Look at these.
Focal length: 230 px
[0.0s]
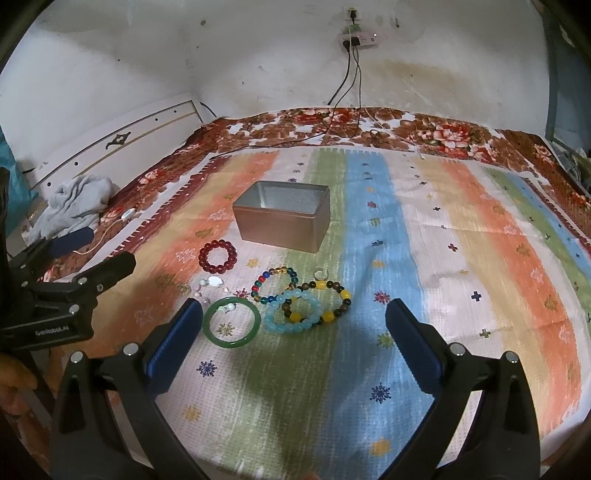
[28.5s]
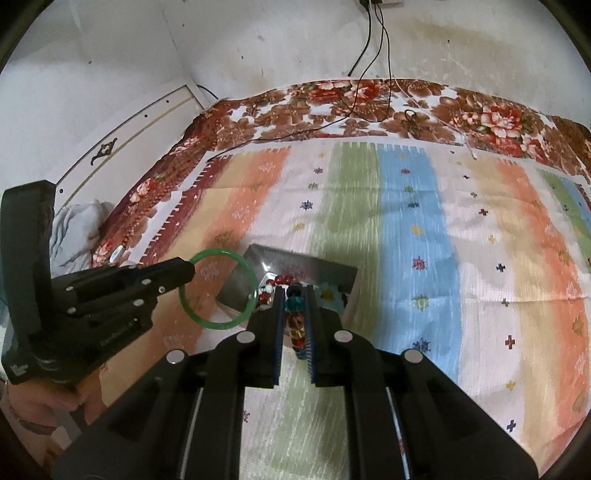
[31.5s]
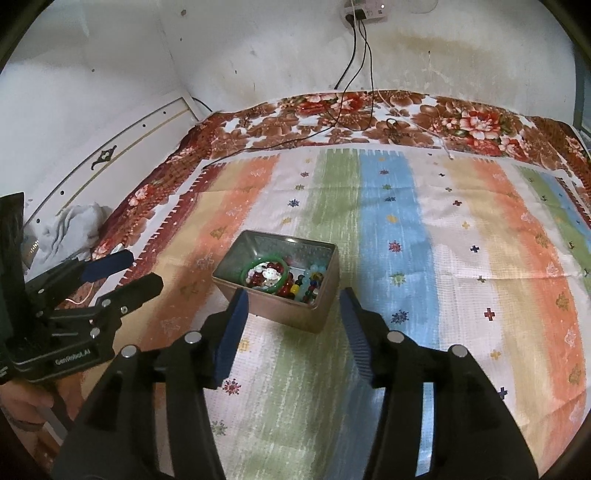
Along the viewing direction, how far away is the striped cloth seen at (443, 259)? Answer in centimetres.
28.9

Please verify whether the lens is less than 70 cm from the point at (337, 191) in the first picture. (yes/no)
Yes.

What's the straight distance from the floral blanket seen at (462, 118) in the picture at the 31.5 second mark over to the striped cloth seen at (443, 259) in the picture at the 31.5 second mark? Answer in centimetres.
65.8

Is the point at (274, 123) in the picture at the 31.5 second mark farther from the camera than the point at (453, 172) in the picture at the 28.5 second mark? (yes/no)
Yes.

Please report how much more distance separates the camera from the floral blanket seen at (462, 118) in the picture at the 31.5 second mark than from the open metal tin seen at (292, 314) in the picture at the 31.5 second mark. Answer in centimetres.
31.9

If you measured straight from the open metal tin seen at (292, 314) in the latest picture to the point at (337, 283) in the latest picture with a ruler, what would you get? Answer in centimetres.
8.4

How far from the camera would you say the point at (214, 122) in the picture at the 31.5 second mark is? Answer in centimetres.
93.5

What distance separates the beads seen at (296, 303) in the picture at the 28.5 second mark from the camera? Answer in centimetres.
11.9

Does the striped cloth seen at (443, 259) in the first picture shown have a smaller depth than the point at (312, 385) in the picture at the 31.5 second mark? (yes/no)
No.

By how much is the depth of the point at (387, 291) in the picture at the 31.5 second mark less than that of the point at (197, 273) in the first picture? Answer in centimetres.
5.5

